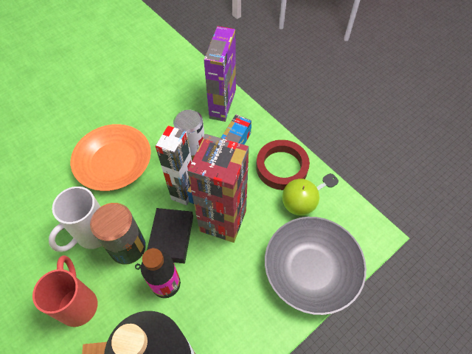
Seen from the camera, the box located at [220, 73] lies at a depth of 775 mm.
The distance between the lens and the bowl located at [315, 265] is 731 mm.
Of the point at [389, 73] and the point at [211, 150], the camera is farther from the point at [389, 73].
The point at [161, 127] has a depth from the camera of 893 mm.
